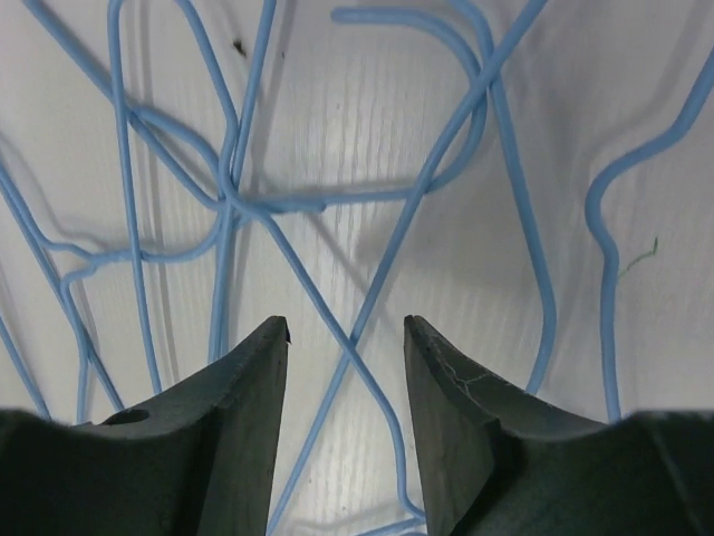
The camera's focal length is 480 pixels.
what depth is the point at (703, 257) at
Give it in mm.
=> Around 138 mm.
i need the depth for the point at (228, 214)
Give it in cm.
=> Around 18.2 cm.
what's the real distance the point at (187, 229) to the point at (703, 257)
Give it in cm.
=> Around 17.8 cm.
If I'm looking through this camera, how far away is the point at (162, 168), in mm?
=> Around 188 mm.
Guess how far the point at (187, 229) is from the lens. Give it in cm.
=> Around 19.6 cm.
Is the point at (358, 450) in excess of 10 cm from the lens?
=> Yes.
